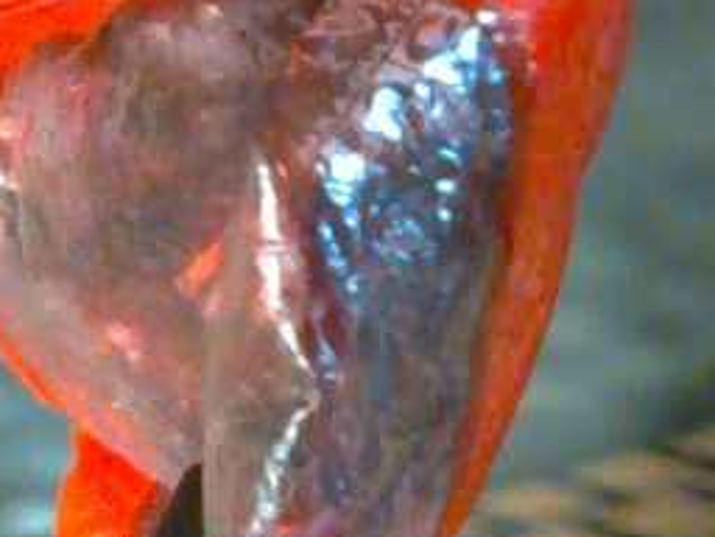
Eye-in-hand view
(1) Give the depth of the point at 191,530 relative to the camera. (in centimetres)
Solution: 7.5
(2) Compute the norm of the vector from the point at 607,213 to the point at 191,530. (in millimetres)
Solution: 244
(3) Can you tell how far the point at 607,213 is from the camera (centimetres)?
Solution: 29.7
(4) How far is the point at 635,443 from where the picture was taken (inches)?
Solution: 12.3
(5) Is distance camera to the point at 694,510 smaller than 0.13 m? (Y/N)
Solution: N
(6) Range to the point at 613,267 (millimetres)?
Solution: 302
